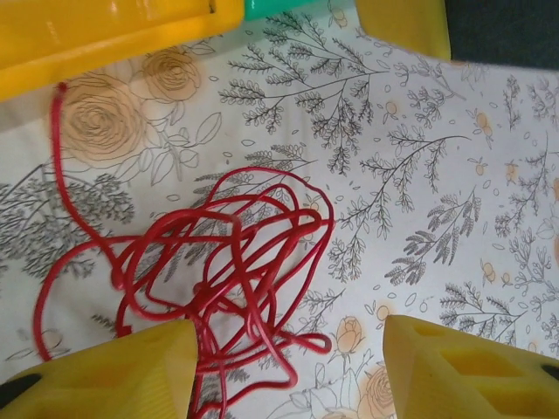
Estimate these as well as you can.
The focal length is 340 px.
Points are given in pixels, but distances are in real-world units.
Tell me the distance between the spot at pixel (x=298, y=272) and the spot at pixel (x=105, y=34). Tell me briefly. Straight line: 5.1 in.
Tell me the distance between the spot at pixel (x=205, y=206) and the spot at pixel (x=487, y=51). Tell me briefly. Straight line: 4.8 in.
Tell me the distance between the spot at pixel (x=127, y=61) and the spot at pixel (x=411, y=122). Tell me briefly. Straight line: 7.0 in.
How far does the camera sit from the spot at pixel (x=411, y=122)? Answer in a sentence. That's 9.1 in.
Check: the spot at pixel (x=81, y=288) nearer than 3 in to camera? no
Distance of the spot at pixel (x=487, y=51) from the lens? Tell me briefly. Looks like 3.3 in.
